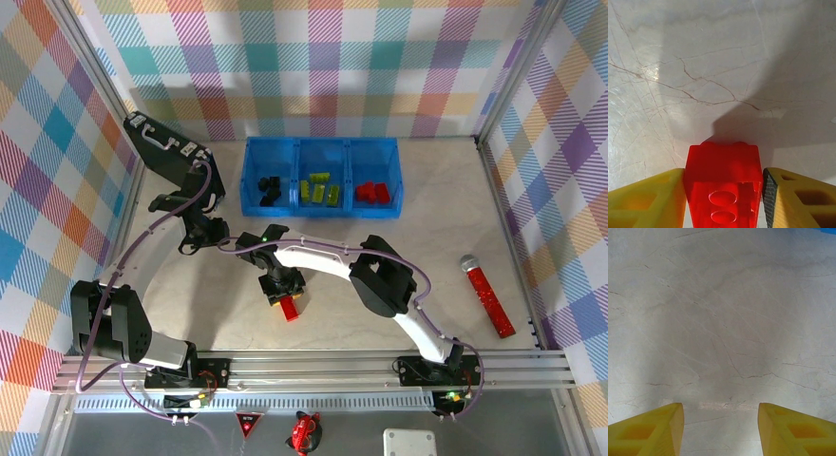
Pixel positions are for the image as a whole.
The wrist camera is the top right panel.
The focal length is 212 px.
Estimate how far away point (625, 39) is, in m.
0.076
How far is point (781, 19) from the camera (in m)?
0.071
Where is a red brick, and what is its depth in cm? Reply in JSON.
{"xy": [723, 166], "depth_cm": 8.7}
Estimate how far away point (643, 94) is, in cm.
8.9
